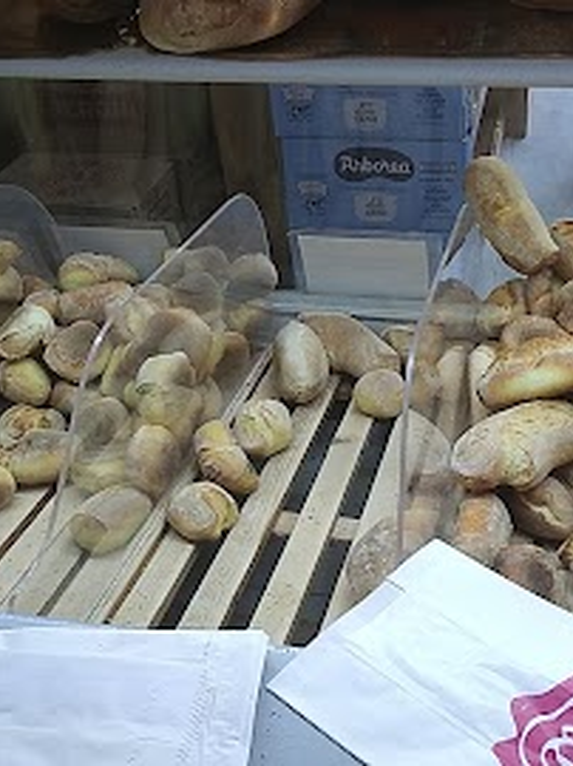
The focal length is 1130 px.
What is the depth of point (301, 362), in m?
1.49
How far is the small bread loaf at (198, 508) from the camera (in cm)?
125.8
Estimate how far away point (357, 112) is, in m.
1.65
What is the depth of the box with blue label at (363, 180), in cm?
171.5
